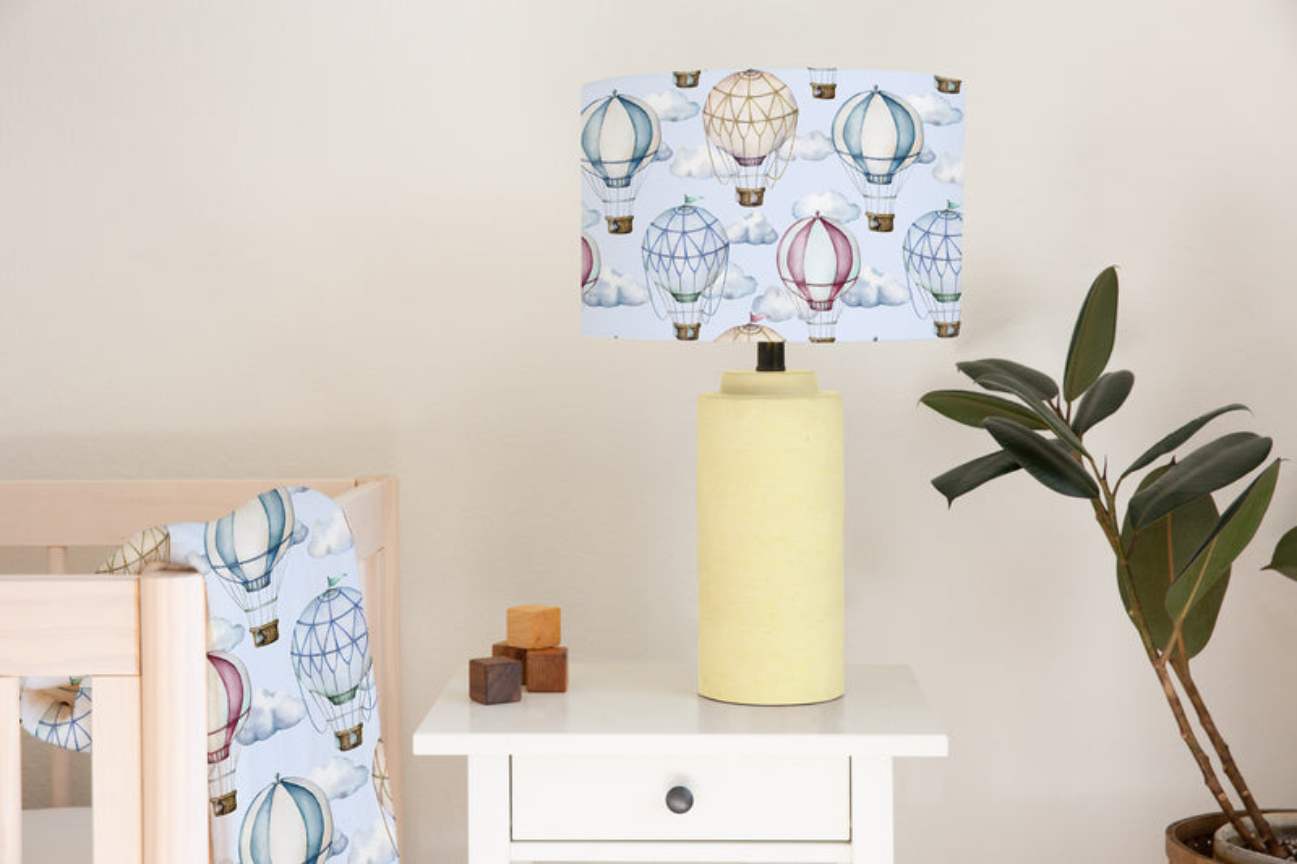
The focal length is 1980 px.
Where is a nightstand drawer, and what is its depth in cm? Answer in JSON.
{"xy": [680, 798], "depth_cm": 172.1}
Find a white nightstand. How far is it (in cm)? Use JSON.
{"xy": [681, 767], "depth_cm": 174.1}
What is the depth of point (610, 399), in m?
2.19
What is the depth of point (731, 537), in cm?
177.4
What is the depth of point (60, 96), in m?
2.19
